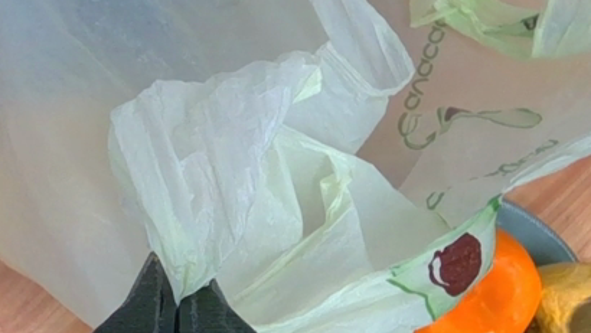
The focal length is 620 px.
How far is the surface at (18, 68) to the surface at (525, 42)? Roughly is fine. around 10 in
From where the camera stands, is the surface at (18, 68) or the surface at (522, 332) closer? the surface at (18, 68)
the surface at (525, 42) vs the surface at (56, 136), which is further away the surface at (525, 42)
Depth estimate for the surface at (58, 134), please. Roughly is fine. around 10 in
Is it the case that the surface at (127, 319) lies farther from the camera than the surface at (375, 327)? no
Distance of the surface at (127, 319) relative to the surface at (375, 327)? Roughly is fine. around 4 in
